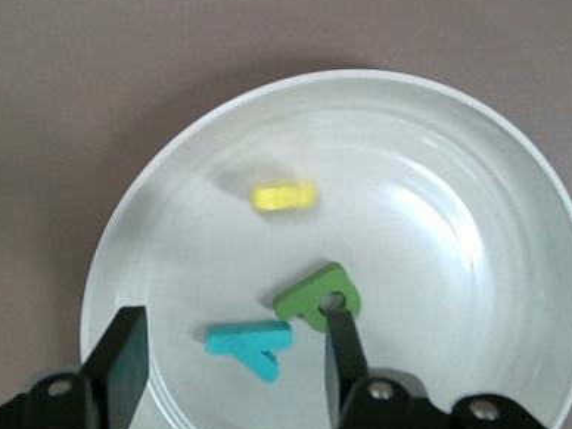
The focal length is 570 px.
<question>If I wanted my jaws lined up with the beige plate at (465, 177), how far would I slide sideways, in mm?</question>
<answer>Right by 87 mm.</answer>
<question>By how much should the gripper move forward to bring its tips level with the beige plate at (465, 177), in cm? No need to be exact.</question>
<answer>7 cm.</answer>
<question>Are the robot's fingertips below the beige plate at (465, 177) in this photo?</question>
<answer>Yes.</answer>
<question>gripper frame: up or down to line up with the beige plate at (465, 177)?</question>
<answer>Up.</answer>
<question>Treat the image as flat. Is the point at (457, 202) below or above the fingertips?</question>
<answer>Above.</answer>
